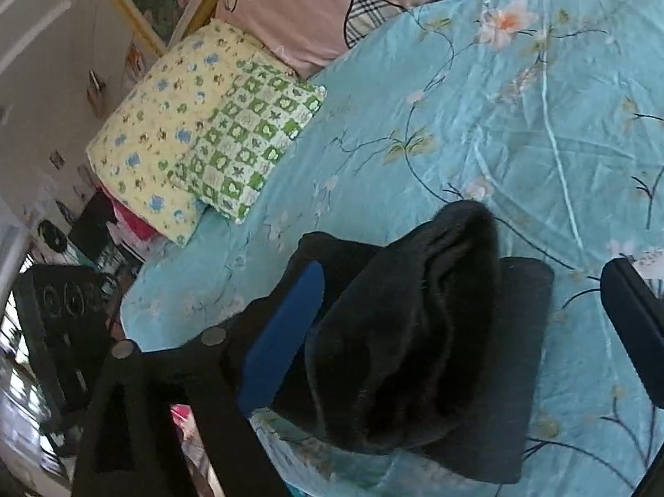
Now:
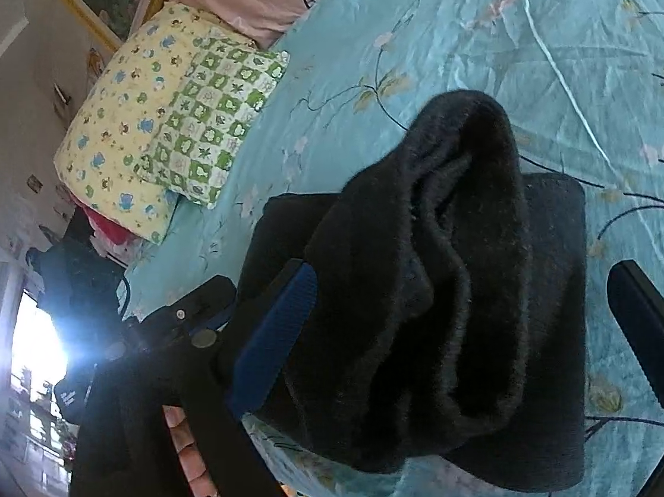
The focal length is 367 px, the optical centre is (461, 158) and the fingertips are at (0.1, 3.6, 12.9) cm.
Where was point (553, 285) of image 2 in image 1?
[515, 341]
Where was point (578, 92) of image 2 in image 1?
[570, 184]
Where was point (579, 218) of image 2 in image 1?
[544, 293]
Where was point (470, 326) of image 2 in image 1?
[450, 360]
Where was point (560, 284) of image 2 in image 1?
[521, 341]
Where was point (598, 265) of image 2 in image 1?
[558, 329]
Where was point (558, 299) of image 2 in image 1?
[519, 351]
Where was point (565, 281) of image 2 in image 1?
[525, 339]
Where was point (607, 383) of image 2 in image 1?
[549, 416]
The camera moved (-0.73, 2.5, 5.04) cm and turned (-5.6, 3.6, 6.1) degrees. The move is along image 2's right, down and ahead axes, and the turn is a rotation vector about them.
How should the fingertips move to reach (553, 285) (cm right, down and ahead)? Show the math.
Same point in image 1: (515, 341)
Lens distortion: too large to triangulate
Depth: about 11.4 cm
Right of the camera: about 3.0 cm
Down from the camera: about 4.2 cm
Offset = (right, down, depth) - fingertips = (3.0, 4.2, 11.4) - (0.1, 3.6, 12.9) = (2.9, 0.6, -1.5) cm
If I closed now, would that point be between the fingertips? maybe
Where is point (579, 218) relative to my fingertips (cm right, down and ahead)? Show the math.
Same point in image 1: (544, 293)
Lens distortion: small
Without the rotation = (544, 293) rotated by (5.6, -3.6, -6.1) degrees = (529, 244)
Disparity in x = 529 - 579 = -50 px
Pixels from centre = 529 - 461 = 68 px
Depth = (focal length * move right - pixels from centre * move ahead) / disparity = (367 * (-0.73) - 68 * 5.04) / (-50) = (-267.91 - 342.72) / (-50) = -610.63 / (-50) = 12.2 cm
Right of the camera: about 4.1 cm
Down from the camera: about 2.1 cm
Offset = (right, down, depth) - fingertips = (4.1, 2.1, 12.2) - (0.1, 3.6, 12.9) = (4.0, -1.5, -0.7) cm
If I closed now, would that point be between the fingertips? maybe
